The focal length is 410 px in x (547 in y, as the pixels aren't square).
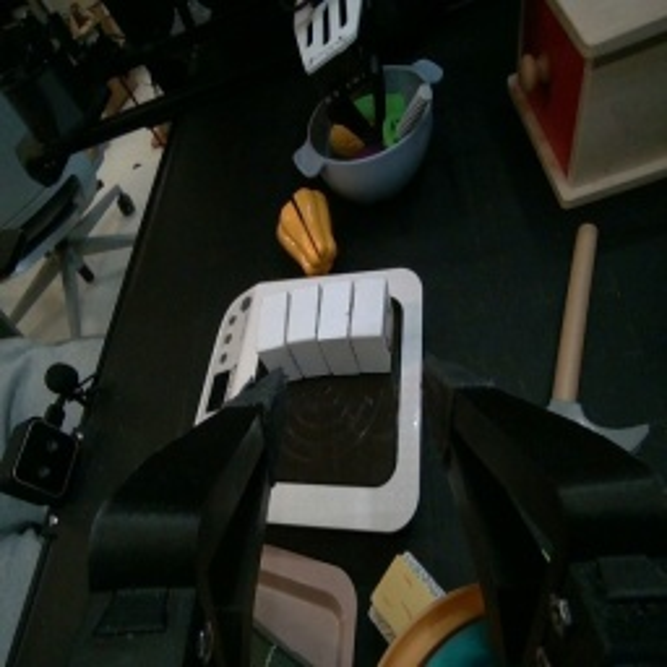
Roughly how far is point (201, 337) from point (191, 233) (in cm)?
13.5

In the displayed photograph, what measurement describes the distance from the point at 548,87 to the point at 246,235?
313 millimetres

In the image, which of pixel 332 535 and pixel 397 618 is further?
pixel 332 535

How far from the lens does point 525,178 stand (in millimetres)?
365

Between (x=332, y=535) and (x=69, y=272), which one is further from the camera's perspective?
(x=69, y=272)

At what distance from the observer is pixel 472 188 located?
0.379 metres

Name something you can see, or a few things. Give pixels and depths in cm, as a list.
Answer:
- white keyboard [319,386]: 32.4 cm

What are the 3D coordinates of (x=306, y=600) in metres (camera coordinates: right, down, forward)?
(-0.019, 0.131, 0.264)

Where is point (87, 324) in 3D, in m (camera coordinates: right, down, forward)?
(-0.928, -0.020, 1.517)

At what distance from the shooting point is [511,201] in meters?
0.358

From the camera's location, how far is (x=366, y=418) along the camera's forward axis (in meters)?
0.298

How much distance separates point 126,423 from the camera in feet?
1.276

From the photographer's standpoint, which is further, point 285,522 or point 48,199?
point 48,199

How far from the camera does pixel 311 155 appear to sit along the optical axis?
40.0cm

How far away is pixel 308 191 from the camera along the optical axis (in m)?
0.403

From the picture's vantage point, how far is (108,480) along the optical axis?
36.5 centimetres

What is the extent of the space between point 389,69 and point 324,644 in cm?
39.1

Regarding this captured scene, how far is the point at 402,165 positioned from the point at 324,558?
10.16 inches
